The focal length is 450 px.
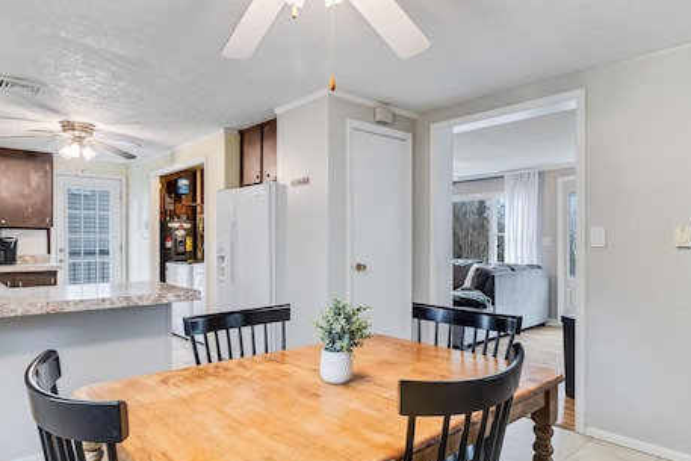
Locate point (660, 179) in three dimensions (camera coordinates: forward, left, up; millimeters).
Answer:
(2679, -1756, 282)

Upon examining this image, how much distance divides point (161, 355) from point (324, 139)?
185 centimetres

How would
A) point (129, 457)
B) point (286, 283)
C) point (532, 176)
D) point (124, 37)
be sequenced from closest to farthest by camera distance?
1. point (129, 457)
2. point (124, 37)
3. point (286, 283)
4. point (532, 176)

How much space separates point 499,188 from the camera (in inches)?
293

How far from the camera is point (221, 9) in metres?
2.10

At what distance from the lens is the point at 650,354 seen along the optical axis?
2.67 metres

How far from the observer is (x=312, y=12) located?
7.15 ft

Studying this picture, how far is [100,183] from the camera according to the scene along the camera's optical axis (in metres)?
6.00

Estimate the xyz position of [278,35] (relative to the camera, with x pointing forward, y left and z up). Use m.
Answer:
(2.40, 0.36, 1.03)

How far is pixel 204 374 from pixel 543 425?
3.71ft

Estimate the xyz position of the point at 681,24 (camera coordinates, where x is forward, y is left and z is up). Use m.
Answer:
(2.39, -1.64, 1.00)

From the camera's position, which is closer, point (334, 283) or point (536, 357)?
point (334, 283)

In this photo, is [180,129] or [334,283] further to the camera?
[180,129]

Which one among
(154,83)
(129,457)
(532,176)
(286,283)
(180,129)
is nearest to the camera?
(129,457)

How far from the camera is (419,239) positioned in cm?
383

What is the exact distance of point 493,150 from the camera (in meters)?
5.63

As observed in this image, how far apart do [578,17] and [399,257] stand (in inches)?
80.1

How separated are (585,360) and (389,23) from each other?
2.41m

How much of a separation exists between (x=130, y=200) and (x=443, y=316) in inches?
213

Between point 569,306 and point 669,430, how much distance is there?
4.00m

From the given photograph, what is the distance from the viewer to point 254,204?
3.71 m

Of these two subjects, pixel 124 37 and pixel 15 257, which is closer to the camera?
pixel 124 37

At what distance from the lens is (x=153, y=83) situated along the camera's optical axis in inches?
120
